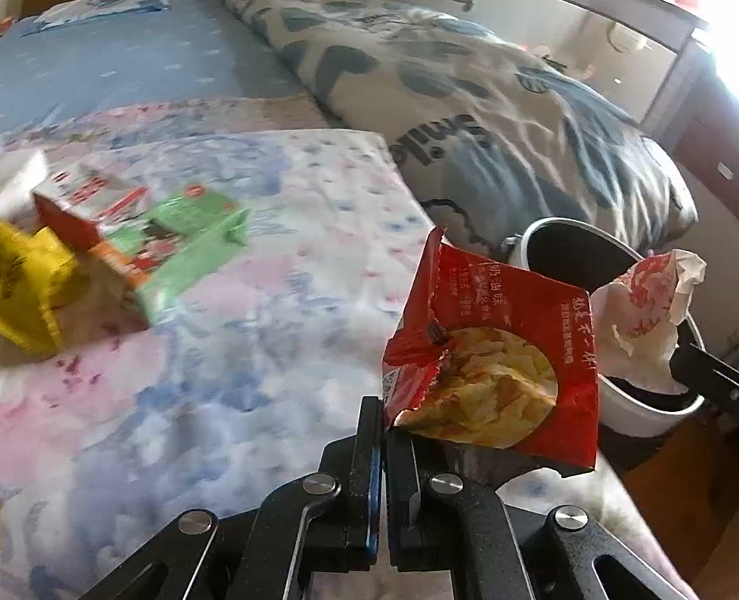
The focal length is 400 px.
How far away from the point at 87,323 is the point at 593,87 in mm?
1093

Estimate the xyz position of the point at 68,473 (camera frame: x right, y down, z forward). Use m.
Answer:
(-0.133, 0.076, 0.127)

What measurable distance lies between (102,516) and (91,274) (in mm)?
140

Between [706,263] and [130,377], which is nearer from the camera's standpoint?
[130,377]

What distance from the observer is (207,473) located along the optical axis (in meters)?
0.148

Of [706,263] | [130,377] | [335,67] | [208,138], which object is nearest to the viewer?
[130,377]

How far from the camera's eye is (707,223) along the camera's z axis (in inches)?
43.72

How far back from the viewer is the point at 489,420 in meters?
0.093

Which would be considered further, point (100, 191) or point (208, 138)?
point (208, 138)

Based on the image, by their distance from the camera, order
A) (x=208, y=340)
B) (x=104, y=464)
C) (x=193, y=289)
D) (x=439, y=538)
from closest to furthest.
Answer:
(x=439, y=538) → (x=104, y=464) → (x=208, y=340) → (x=193, y=289)

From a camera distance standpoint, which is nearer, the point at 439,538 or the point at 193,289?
the point at 439,538

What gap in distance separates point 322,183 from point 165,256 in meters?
0.158

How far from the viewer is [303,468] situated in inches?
6.31

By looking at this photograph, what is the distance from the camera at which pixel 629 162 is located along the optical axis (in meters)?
0.479

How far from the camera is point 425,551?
64 mm

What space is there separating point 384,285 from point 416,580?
169 mm

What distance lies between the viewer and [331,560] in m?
0.064

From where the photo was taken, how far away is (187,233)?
19.7 cm

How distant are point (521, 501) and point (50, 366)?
246 mm

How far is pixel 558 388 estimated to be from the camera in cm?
9.6

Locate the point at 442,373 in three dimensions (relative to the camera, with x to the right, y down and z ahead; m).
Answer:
(0.019, 0.019, 0.101)

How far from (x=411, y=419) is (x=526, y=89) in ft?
2.074

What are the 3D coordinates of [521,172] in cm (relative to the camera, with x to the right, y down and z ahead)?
(18.1, -15.3, 43.9)
